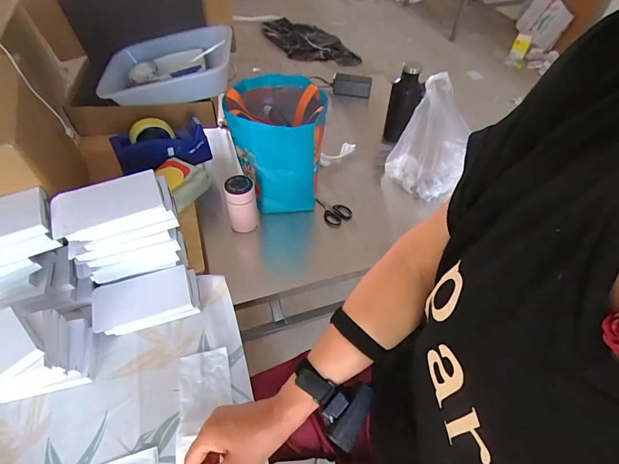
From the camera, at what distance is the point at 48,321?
0.500m

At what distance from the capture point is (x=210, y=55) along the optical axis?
0.993 metres

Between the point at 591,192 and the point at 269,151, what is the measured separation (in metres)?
0.589

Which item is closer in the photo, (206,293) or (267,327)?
(206,293)

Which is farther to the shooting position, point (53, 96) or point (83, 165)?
point (53, 96)

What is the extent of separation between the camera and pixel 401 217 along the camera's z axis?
85.7 cm

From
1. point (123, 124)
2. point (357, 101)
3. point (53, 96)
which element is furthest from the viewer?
point (357, 101)

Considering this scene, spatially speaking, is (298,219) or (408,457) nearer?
(408,457)

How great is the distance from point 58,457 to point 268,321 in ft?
1.627

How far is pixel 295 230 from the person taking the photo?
82.3 centimetres

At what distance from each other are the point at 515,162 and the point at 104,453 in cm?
60.8

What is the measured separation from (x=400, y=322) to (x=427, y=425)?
10.8 centimetres

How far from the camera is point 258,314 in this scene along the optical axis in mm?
894

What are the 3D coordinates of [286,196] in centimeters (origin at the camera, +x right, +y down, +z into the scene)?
(-5.4, -8.4, 80.4)

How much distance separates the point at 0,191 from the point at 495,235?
0.678m

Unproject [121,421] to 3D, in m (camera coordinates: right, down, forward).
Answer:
(-0.276, 0.278, 0.505)

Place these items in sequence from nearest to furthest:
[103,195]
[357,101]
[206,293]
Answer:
[103,195] → [206,293] → [357,101]

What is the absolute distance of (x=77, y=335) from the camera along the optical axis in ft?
1.812

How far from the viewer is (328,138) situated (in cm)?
115.9

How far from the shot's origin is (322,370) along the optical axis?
38.4 centimetres

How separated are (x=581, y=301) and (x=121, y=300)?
680 millimetres

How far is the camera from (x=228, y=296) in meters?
0.621

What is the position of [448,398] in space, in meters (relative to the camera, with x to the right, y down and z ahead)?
(0.112, 0.134, 0.276)
